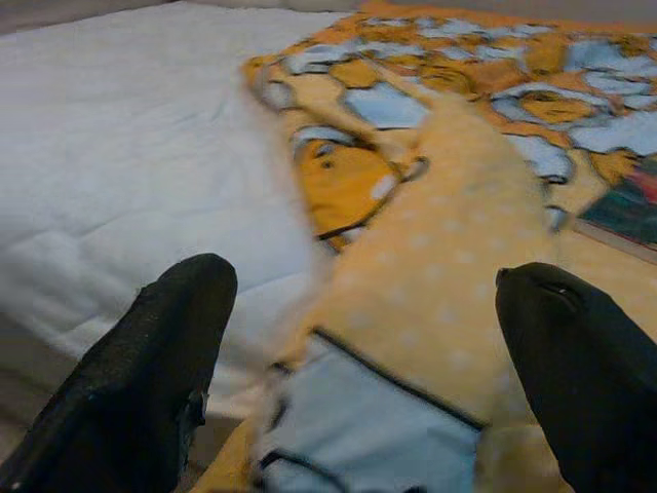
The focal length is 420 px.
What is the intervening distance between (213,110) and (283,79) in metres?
0.153

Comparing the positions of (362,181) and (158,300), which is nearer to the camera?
(158,300)

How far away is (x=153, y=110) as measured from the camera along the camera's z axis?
0.620 metres

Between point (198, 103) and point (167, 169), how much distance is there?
21.6 centimetres

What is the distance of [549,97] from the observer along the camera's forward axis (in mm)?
644

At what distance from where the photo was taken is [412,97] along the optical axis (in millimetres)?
518

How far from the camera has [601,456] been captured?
67 mm

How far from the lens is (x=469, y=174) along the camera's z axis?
32.3cm

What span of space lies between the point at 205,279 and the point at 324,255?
0.270 metres

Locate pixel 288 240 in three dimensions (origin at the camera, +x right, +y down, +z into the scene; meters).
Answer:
(-0.037, -0.005, 0.373)

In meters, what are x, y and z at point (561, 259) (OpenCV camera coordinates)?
(0.183, 0.010, 0.335)

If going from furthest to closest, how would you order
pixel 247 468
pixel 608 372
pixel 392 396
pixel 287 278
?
pixel 287 278 → pixel 247 468 → pixel 392 396 → pixel 608 372

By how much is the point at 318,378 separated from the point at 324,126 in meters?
0.301

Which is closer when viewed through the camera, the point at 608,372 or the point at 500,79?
the point at 608,372

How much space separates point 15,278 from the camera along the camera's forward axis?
0.408 metres

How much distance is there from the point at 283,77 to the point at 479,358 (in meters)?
0.422

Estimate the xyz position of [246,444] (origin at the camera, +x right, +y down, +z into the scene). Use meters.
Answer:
(-0.055, 0.128, 0.273)

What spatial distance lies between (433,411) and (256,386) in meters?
0.166

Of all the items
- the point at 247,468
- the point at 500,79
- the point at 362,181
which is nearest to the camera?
the point at 247,468

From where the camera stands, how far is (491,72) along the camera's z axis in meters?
0.708

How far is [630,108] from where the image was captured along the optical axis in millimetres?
600

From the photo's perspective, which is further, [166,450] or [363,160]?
[363,160]

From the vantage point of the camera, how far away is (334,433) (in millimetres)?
220
